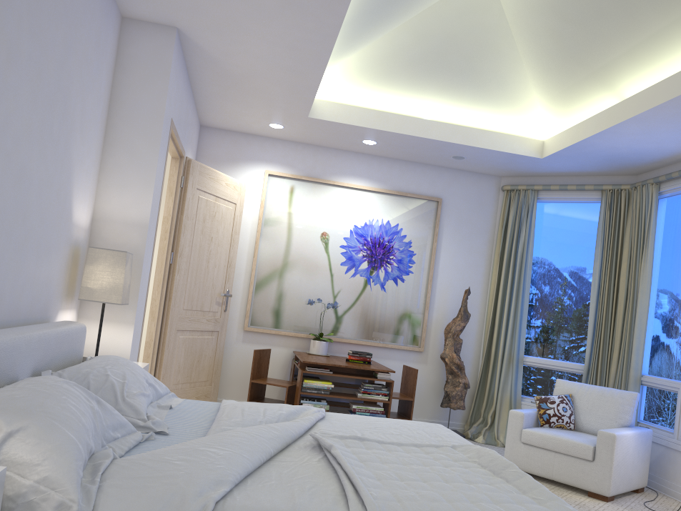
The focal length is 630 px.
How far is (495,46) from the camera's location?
4763 millimetres

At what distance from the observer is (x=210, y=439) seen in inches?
77.5

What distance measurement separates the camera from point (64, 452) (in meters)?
1.46

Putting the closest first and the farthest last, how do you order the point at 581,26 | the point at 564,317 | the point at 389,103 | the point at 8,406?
the point at 8,406 < the point at 581,26 < the point at 389,103 < the point at 564,317

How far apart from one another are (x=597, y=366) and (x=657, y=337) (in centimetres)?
58

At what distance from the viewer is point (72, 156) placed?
9.86 ft

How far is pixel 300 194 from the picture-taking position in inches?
230

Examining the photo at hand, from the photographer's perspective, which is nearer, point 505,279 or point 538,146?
point 538,146

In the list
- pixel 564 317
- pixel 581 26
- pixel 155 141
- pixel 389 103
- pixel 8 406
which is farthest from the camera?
pixel 564 317

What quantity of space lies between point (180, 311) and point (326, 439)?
9.83 feet

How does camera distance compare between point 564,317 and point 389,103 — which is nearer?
point 389,103

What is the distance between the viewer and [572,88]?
4724mm

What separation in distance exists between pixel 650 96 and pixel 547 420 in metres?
2.33

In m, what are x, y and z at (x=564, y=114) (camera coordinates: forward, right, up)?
(5.06, 1.78, 1.12)

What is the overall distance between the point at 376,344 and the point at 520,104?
2.43 m

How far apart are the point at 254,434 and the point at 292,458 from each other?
0.16 metres

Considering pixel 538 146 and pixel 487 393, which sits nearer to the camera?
pixel 538 146

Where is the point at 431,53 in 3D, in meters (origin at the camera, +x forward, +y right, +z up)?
(4.83, 0.69, 1.52)

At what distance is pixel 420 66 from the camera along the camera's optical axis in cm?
493

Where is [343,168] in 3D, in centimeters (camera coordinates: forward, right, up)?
(592, 3, 81)

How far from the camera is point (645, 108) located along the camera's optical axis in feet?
13.0

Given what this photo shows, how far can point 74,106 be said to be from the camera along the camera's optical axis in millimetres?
2945

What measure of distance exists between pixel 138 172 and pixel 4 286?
4.48ft
